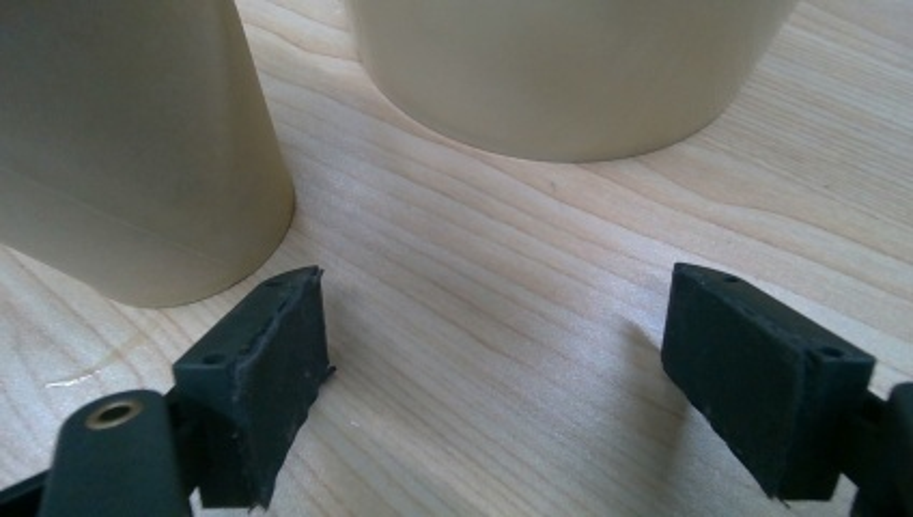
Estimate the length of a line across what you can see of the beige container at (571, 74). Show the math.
Actual span ≈ 10.3 cm
Edges: (375, 81), (741, 81)
Span in the image = 741 - 375 = 366 px
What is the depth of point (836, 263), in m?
0.114
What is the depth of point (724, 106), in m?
0.135
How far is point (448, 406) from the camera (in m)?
0.098
